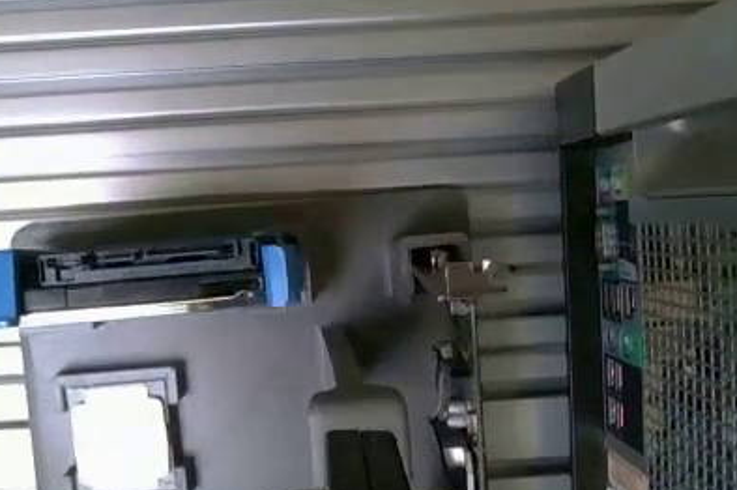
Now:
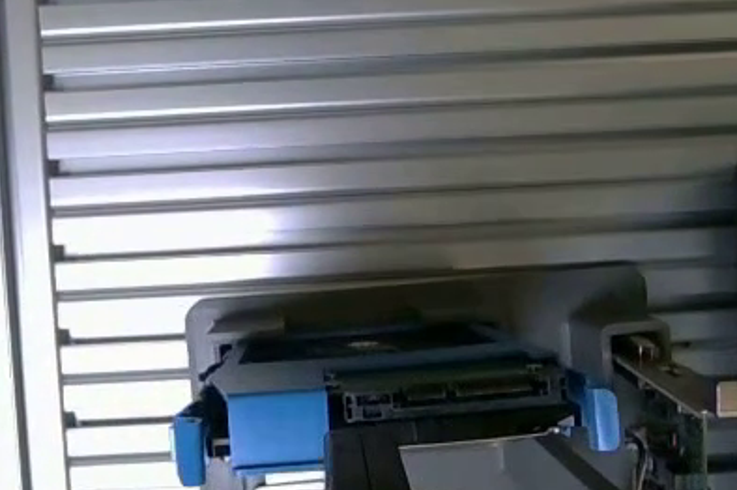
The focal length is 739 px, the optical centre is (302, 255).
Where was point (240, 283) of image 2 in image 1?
[68, 207]
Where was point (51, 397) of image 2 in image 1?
out of view
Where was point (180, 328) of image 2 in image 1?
hidden
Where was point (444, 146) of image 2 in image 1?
[268, 72]
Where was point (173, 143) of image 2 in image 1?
[1, 69]
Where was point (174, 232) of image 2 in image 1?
[3, 158]
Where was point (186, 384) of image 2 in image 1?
hidden
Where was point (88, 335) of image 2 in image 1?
out of view
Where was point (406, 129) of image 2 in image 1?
[231, 55]
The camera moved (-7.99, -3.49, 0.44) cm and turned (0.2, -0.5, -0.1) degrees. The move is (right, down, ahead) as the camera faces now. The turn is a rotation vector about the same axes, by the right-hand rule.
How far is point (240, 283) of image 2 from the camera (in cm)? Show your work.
Same point in image 1: (68, 207)
Lens distortion: small
Without the rotation = (68, 207) rotated by (-0.2, 0.5, 0.1) degrees = (75, 209)
Parallax in x = 75 - 240 = -165 px
Pixels from centre = 75 - 302 = -227 px
Depth = (focal length × move right - pixels from centre × move ahead) / parallax = (739 × (-7.99) - (-227) × 0.44) / (-165) = (-5904.61 - (-99.88)) / (-165) = -5804.73 / (-165) = 35.2 cm
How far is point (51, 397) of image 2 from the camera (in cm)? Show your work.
Same point in image 1: out of view, so can't triangulate
Estimated depth ≈ 35.2 cm
